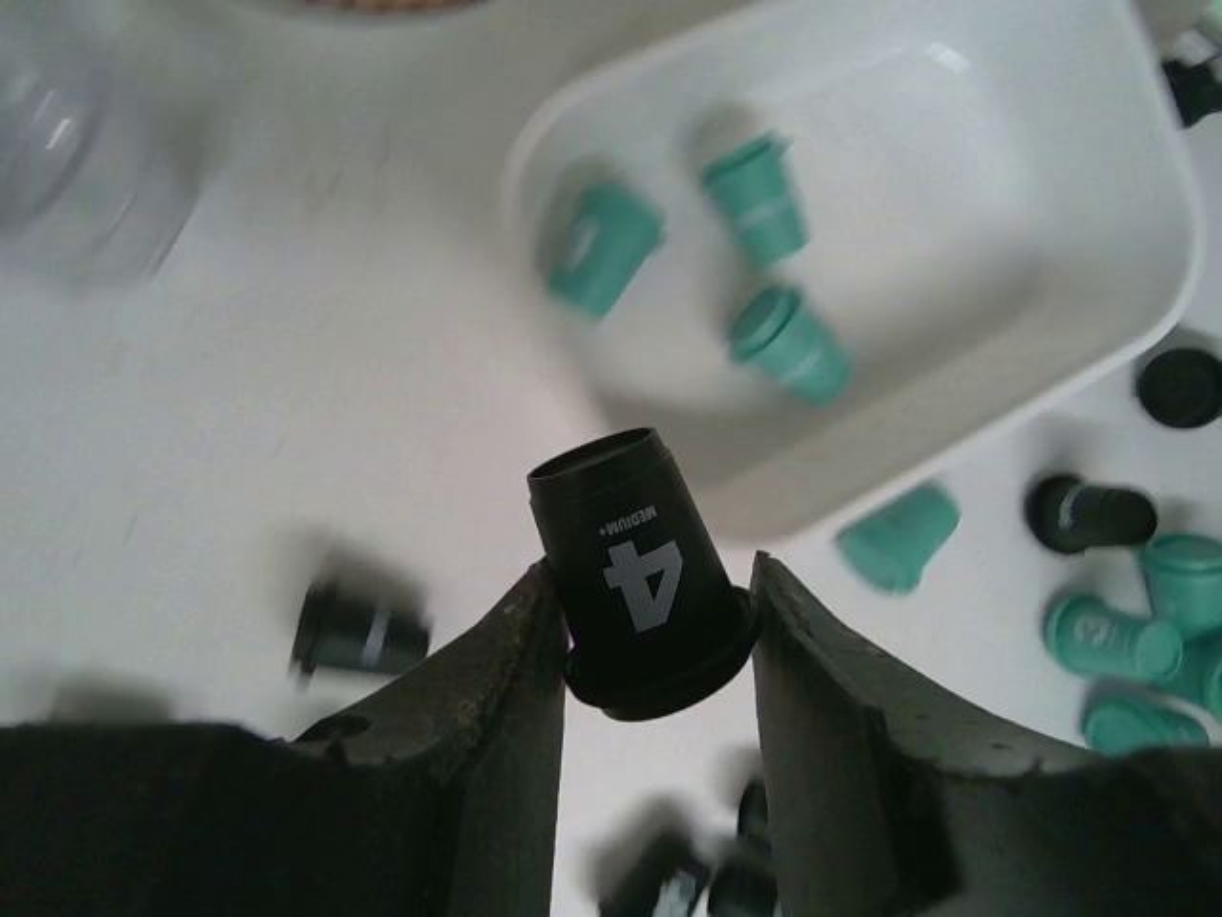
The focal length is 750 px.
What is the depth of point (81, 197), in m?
0.186
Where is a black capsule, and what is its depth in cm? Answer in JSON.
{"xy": [631, 554], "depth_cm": 12.1}
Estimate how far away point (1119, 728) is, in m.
0.324
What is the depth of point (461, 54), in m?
0.278
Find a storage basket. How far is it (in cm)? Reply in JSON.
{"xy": [993, 213], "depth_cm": 32.5}
